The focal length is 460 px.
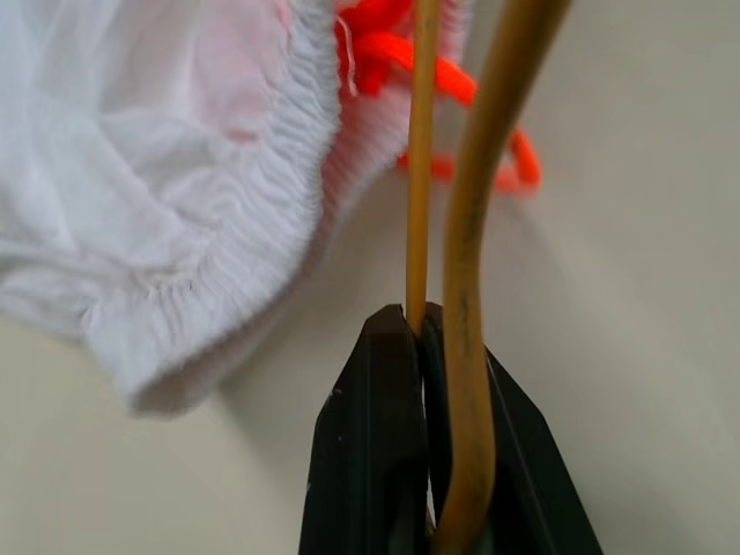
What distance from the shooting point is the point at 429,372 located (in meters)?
0.07

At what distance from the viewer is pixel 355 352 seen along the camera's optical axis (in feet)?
0.24

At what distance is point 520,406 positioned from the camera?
0.07m

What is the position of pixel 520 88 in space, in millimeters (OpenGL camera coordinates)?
(17, 21, -50)

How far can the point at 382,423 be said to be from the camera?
60 mm

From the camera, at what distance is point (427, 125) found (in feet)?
0.24

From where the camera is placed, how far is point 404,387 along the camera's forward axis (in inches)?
2.55

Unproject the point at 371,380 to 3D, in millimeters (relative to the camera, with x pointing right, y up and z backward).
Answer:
(1, -15, -66)

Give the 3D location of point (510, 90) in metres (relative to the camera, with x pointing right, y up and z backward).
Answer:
(0.016, 0.021, -0.050)

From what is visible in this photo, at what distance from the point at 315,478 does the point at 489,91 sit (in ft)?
0.17

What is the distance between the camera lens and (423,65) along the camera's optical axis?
67 millimetres

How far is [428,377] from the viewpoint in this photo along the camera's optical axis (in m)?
0.07

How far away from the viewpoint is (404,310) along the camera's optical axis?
0.294ft
